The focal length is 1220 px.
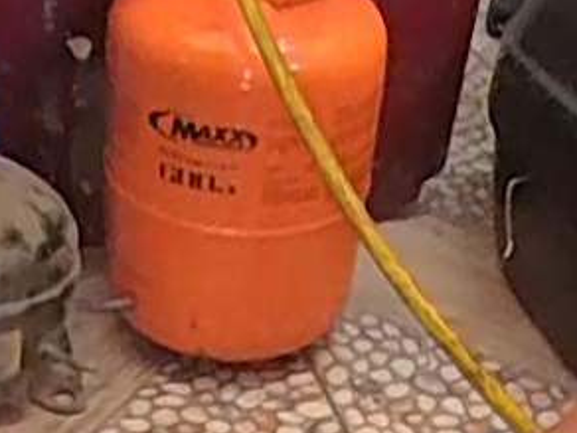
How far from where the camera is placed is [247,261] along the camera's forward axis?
80.2 centimetres

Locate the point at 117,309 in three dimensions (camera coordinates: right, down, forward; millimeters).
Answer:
(-115, 63, 822)

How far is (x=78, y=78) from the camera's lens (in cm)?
94.0

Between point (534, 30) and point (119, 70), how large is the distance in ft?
1.135

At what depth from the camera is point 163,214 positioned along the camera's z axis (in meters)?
0.786

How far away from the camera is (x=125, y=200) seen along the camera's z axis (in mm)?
873

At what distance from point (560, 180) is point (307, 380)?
242mm

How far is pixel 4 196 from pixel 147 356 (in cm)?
18.4

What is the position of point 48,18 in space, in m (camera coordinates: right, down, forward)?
(-0.187, -0.153, 0.956)

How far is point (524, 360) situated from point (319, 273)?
0.193 metres

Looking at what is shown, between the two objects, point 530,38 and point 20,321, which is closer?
point 20,321

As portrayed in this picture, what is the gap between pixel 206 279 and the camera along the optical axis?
0.801 metres

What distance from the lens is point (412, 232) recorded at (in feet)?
3.603

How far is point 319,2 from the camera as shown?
30.21 inches

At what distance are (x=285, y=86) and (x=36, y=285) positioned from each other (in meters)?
0.214

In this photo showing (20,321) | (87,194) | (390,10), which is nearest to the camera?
(20,321)

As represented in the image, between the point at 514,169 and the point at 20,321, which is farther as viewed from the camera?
the point at 514,169

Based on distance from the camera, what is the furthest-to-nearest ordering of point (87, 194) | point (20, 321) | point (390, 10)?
point (87, 194) > point (390, 10) > point (20, 321)

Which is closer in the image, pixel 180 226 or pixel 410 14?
pixel 180 226

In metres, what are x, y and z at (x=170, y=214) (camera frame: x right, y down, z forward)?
(-0.076, -0.001, 0.784)

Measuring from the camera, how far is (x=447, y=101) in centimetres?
108.2

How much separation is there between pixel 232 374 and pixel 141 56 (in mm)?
254

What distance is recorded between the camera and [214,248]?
791mm
